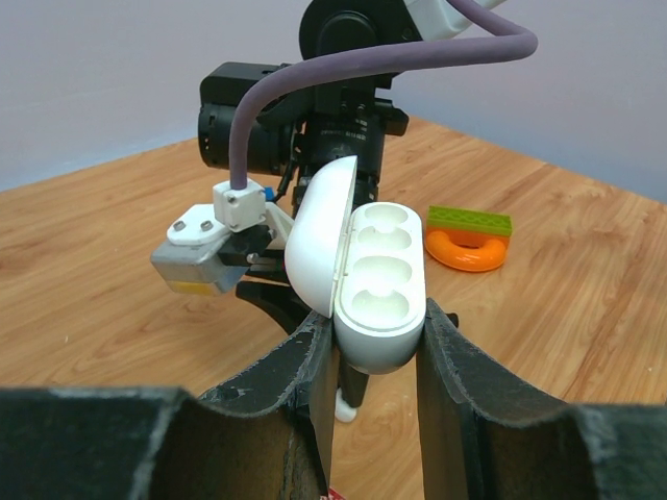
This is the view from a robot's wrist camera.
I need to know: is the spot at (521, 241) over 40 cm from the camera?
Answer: yes
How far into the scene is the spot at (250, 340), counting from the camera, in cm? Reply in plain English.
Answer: The distance between the lens and the spot at (250, 340) is 39 cm.
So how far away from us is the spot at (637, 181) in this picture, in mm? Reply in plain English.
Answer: Measured from the camera, the spot at (637, 181) is 662 mm away.
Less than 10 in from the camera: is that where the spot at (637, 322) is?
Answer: no
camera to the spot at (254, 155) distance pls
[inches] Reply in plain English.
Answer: Relative to the camera, the spot at (254, 155) sits at a depth of 12 in.
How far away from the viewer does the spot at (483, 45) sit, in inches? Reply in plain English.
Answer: In this image, the depth of the spot at (483, 45) is roughly 5 in.
